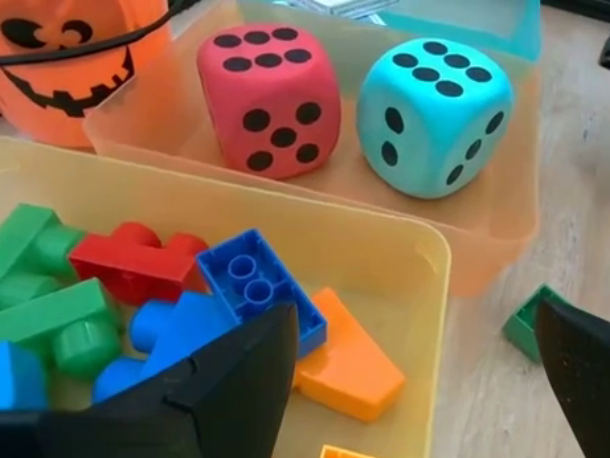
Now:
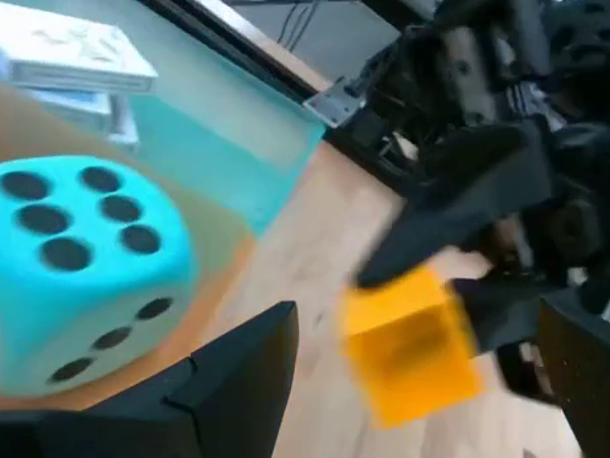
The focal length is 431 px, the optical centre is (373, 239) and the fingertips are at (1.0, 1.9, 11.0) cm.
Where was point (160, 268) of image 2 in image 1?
[498, 88]
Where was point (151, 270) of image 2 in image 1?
[494, 90]
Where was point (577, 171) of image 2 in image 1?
out of view
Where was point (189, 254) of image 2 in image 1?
[507, 79]
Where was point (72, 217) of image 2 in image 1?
[438, 70]
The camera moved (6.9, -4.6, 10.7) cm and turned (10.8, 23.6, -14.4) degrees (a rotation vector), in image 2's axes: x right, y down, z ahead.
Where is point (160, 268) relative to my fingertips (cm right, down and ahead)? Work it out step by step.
Same point in image 1: (498, 88)
Lens distortion: small
With the camera's turn undone = (498, 88) rotated by (-10.8, -23.6, 14.4) degrees = (338, 190)
Parallax in x = 338 - 160 = 178 px
Pixels from centre = 338 - 373 = -35 px
Depth = (focal length * move right - pixels from centre * move ahead) / parallax = (431 * 6.9 - (-35) * 10.7) / 178 = (2973.9 - (-374.5)) / 178 = 3348.4 / 178 = 18.8 cm
Right of the camera = (x - centre x) * depth / focal length = (160 - 373) * 18.8 / 431 = -9.3 cm
Down from the camera = (y - centre y) * depth / focal length = (268 - 239) * 18.8 / 431 = 1.3 cm
From the fingertips = (right, down, depth) - fingertips = (-9.3, 1.3, 18.8) - (1.0, 1.9, 11.0) = (-10.3, -0.6, 7.8) cm
Between the fingers? no
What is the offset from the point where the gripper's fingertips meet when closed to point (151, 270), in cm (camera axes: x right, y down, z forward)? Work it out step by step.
Same point in image 1: (494, 90)
Lens distortion: small
With the camera's turn undone = (494, 90) rotated by (-10.8, -23.6, 14.4) degrees = (334, 191)
Parallax in x = 334 - 151 = 183 px
Pixels from centre = 334 - 373 = -39 px
Depth = (focal length * move right - pixels from centre * move ahead) / parallax = (431 * 6.9 - (-39) * 10.7) / 183 = (2973.9 - (-417.3)) / 183 = 3391.2 / 183 = 18.5 cm
Right of the camera = (x - centre x) * depth / focal length = (151 - 373) * 18.5 / 431 = -9.5 cm
Down from the camera = (y - centre y) * depth / focal length = (270 - 239) * 18.5 / 431 = 1.3 cm
From the fingertips = (right, down, depth) - fingertips = (-9.5, 1.3, 18.5) - (1.0, 1.9, 11.0) = (-10.5, -0.6, 7.5) cm
Between the fingers? no
